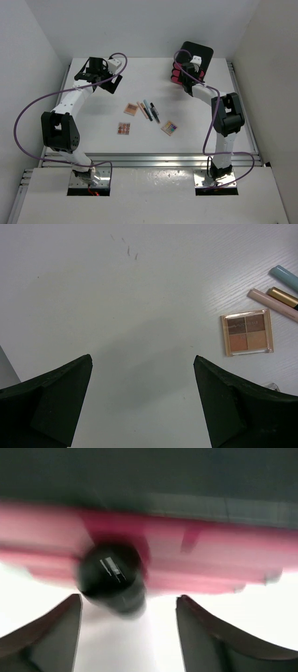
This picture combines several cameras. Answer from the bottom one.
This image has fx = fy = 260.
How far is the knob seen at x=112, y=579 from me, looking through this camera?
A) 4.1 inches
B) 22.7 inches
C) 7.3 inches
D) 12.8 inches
A
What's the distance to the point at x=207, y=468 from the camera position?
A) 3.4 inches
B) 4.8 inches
A
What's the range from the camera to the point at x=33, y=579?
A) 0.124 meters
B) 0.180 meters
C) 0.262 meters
C
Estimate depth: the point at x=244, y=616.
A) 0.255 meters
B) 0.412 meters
A
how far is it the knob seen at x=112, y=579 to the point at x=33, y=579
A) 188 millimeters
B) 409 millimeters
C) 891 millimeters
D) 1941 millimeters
A
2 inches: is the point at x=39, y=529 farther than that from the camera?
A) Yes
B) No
A
